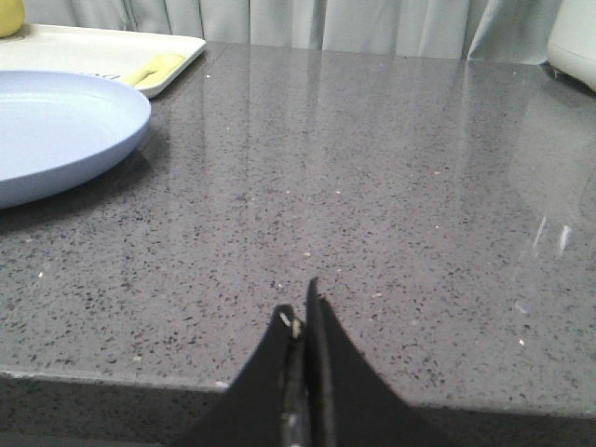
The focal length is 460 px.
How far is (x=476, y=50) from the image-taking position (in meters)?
0.719

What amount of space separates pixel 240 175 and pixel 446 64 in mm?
486

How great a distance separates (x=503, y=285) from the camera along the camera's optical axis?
0.240 metres

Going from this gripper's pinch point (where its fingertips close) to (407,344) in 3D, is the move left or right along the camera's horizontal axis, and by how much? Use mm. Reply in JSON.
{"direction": "right", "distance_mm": 46}

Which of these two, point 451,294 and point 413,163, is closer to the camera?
point 451,294

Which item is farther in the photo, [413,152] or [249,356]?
[413,152]

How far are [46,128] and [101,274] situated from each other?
201 mm

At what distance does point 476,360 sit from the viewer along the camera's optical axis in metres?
0.194

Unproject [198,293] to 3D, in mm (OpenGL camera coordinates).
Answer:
(-46, -39, -218)

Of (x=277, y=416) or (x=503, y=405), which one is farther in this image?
(x=503, y=405)

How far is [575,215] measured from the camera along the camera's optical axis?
0.310 meters

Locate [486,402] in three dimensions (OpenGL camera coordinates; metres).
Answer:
(0.073, -0.073, -0.178)

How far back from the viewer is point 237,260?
0.797ft

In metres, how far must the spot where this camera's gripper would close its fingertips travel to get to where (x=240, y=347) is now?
0.083

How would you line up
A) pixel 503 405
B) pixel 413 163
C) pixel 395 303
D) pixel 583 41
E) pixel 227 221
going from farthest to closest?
pixel 583 41 → pixel 413 163 → pixel 227 221 → pixel 395 303 → pixel 503 405

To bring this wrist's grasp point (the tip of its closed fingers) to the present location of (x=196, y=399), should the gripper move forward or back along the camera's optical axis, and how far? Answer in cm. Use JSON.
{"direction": "forward", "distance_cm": 6.0}

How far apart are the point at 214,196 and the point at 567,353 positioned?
0.687ft

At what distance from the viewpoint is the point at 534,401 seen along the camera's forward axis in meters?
0.179

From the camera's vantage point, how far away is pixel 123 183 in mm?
306

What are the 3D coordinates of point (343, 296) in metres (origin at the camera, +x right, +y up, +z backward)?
(0.023, -0.041, -0.224)

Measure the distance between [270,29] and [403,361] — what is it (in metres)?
0.624

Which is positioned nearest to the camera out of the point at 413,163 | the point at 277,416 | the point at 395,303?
the point at 277,416

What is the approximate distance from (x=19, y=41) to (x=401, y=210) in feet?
1.921

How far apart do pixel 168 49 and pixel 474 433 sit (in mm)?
601

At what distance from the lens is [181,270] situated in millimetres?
232

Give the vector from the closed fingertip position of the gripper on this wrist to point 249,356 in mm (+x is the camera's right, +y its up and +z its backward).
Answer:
(-22, -27, -72)

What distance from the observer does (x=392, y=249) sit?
26.1cm
